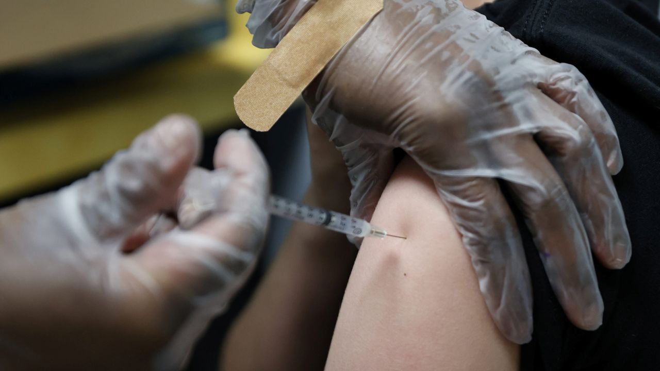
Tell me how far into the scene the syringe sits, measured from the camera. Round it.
36 cm

